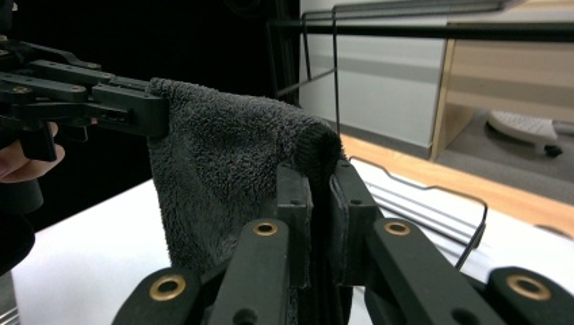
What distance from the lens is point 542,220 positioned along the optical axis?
391mm

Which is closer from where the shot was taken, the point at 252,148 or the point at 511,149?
the point at 252,148

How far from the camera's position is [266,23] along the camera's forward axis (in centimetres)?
158.5

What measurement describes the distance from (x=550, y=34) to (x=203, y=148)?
1035 mm

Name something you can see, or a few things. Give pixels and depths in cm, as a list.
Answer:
- towel (224, 163): 14.2 cm

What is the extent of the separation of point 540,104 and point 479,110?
798 mm

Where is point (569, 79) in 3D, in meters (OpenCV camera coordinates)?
(1.026, -0.301, 1.063)

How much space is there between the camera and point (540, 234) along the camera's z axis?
0.350m

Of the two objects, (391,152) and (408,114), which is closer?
(391,152)

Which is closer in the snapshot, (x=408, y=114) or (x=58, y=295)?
(x=58, y=295)

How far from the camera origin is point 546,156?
1.459m

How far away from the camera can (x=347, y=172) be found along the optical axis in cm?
10.0

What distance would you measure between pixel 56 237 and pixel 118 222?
9.2 cm

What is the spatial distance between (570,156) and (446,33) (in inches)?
41.88

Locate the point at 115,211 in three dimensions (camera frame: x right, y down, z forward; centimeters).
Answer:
(-28.5, 8.3, 48.8)

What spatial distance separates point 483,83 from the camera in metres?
1.258

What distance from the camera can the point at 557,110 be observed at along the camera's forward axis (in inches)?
44.20

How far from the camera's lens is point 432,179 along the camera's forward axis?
49.3cm
